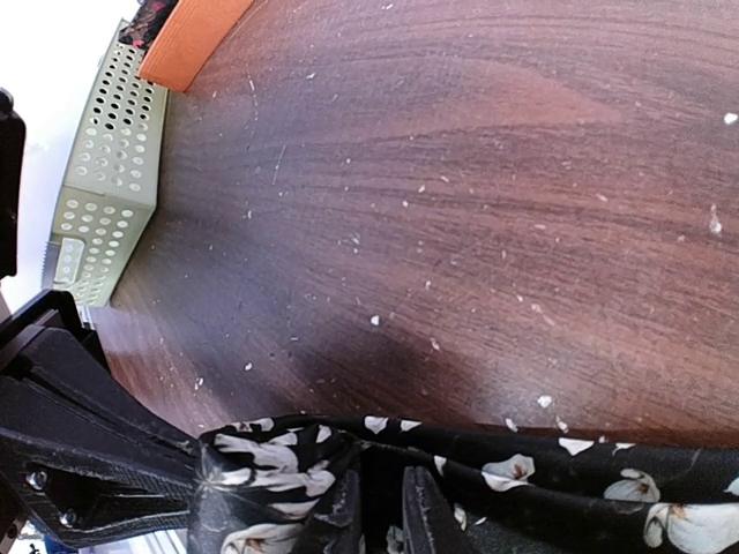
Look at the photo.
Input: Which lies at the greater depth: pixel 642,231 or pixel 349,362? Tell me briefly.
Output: Pixel 349,362 is deeper.
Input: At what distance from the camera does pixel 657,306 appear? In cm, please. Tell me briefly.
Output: Looks like 6.6 centimeters.
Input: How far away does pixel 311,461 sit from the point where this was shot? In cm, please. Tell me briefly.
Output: Around 8.7 centimeters.
